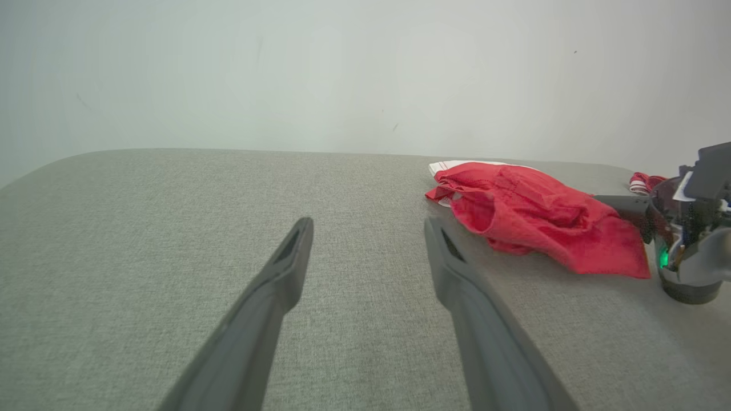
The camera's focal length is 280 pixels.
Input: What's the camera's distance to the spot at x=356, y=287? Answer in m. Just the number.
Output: 0.192
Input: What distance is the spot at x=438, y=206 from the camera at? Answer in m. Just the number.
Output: 0.285
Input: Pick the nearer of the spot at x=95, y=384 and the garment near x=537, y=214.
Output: spot at x=95, y=384
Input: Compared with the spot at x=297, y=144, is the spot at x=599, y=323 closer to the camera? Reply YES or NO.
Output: YES.
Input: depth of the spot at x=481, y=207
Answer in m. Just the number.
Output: 0.235
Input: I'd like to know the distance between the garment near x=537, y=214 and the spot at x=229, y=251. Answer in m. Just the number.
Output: 0.240
